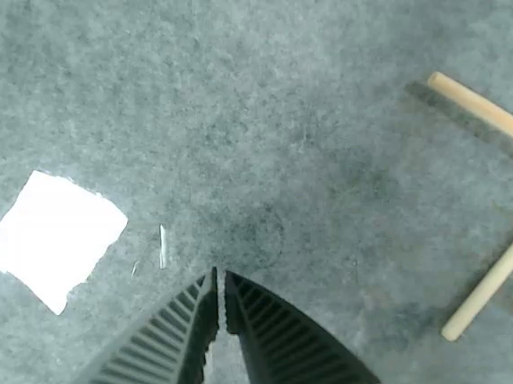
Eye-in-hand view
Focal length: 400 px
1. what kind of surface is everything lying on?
a mottled grey surface
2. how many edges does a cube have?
twelve edges
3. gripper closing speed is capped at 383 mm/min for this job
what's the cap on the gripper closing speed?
it's capped at 383 mm/min.
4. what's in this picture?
a dark ribbed gripper is over a mottled grey surface, with a white paper-like piece on the left and two light wooden sticks on the right.
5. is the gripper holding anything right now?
no, it doesn't look like it's holding anything.
6. Quick check: width of the white paper scrap near (50,237)? A rough figure will do.
My estimate is 3 cm.
